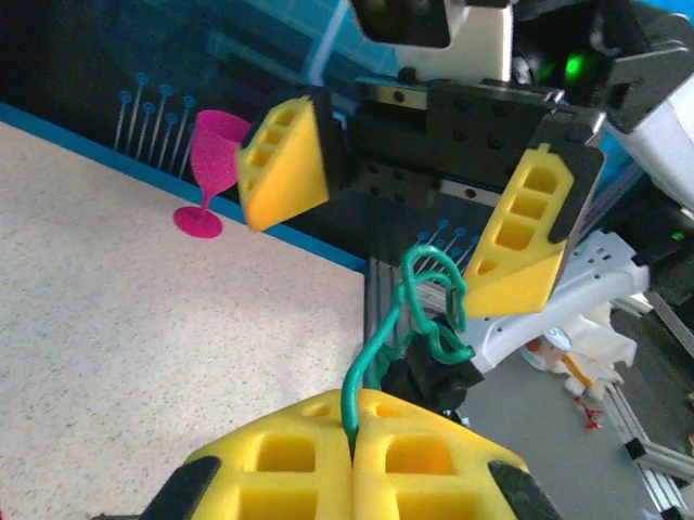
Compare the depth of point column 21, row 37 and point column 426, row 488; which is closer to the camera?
point column 426, row 488
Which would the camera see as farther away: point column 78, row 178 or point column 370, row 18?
point column 78, row 178
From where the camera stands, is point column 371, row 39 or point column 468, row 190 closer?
point column 371, row 39
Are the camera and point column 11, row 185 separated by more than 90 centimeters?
no
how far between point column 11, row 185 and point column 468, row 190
58.8 centimeters
